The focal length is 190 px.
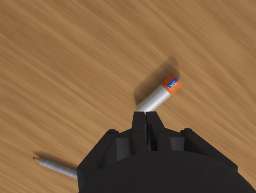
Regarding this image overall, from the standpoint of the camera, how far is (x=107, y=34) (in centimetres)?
25.8

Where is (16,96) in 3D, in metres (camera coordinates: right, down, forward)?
(-0.163, 0.000, 0.279)

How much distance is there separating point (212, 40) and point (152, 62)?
0.087 metres

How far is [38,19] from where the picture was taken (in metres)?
0.254

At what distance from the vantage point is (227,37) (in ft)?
0.848

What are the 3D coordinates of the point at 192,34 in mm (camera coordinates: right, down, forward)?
(88, -84, 258)

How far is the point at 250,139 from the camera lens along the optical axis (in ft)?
0.961

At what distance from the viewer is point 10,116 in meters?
0.286

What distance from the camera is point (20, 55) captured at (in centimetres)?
26.5

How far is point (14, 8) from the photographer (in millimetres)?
251

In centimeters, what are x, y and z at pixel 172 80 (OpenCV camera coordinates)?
(5.9, -2.1, 25.3)

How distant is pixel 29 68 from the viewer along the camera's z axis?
0.883 ft

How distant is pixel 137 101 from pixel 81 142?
10.9 cm

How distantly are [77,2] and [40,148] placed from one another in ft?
0.726

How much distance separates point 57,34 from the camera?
0.847ft

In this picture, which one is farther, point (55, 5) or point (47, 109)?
point (47, 109)

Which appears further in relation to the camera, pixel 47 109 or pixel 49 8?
pixel 47 109

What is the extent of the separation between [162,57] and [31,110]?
0.678 ft

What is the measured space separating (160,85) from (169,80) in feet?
0.048

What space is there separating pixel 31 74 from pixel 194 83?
0.767 feet
